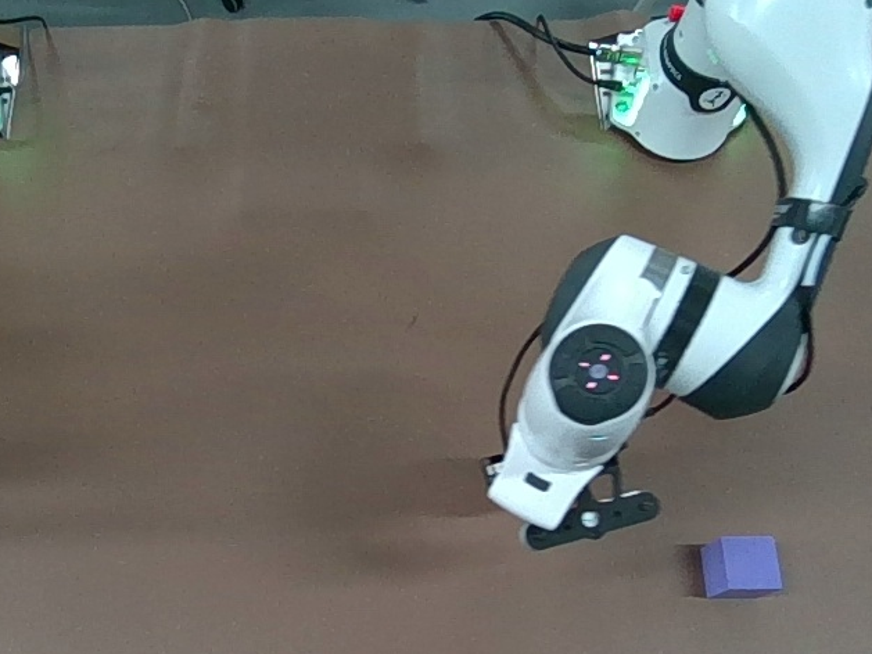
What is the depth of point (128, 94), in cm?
133.2
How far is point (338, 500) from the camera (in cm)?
111.5
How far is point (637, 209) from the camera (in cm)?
125.1
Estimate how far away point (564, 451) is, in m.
0.678
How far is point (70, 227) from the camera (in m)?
1.256
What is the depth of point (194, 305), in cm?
120.9
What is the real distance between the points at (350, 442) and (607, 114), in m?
0.620
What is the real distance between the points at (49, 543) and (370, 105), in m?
0.757
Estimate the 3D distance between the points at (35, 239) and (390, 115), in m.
0.526
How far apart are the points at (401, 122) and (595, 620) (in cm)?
72.7
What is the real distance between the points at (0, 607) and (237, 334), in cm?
44.6
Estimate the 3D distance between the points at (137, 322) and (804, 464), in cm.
85.7
